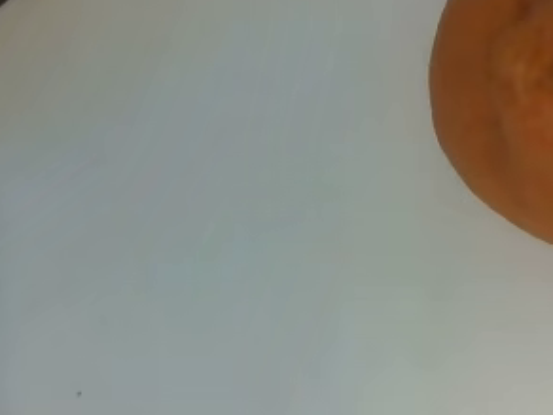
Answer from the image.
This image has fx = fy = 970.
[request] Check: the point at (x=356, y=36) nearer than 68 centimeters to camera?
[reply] Yes
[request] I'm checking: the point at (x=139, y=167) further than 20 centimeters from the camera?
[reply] Yes
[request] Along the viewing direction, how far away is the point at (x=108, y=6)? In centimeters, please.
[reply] 37.2 centimeters
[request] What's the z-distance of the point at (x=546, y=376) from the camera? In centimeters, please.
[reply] 33.1 centimeters
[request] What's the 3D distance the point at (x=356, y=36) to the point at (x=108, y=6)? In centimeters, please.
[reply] 9.9 centimeters
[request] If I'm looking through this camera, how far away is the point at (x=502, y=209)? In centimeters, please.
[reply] 30.2 centimeters
